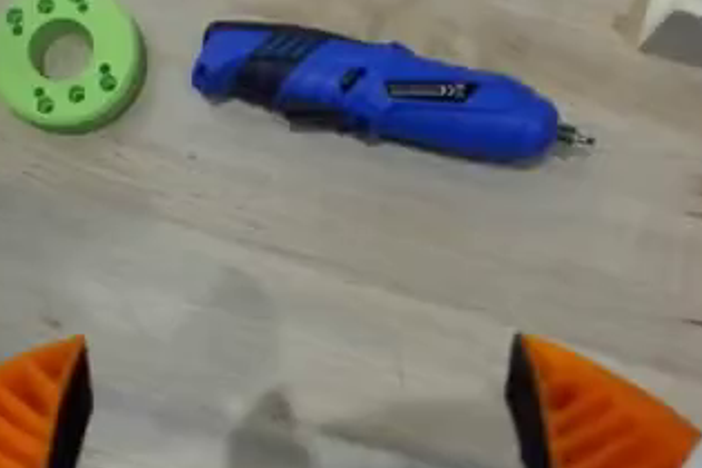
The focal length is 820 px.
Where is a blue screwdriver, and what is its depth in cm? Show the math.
Position in the image: (344, 83)
Opposite edges: (387, 139), (405, 47)
Apparent size = √((405 − 387)² + (139 − 47)²) = 94 px
Real size ≈ 5.0 cm
Depth = focal length × real size / apparent size = 820 × 5.0 / 94 = 43.6 cm
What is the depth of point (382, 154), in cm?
47.9
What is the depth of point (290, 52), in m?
0.45
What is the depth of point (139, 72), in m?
0.48
